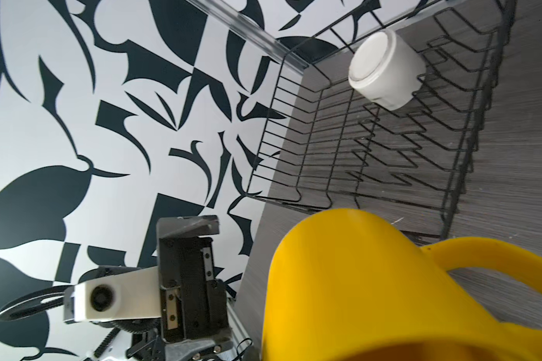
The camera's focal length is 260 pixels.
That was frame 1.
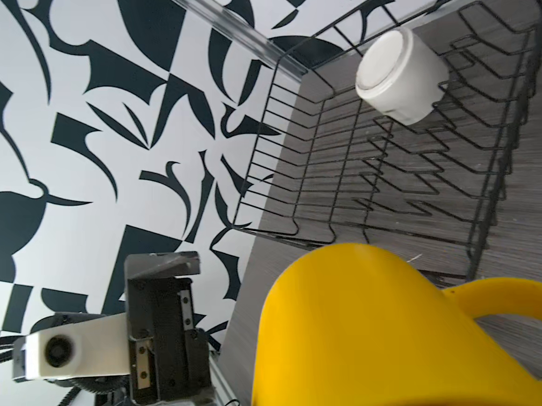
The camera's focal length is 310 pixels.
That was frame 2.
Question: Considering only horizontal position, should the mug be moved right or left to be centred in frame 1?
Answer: Left.

